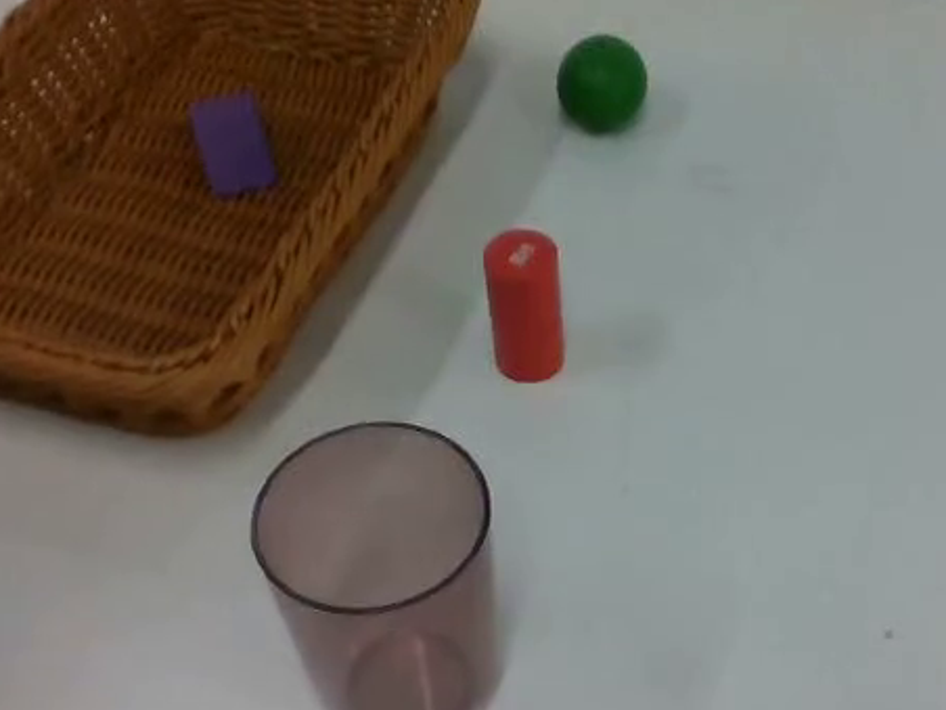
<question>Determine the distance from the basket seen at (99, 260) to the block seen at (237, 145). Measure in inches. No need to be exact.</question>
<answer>Around 3 inches</answer>
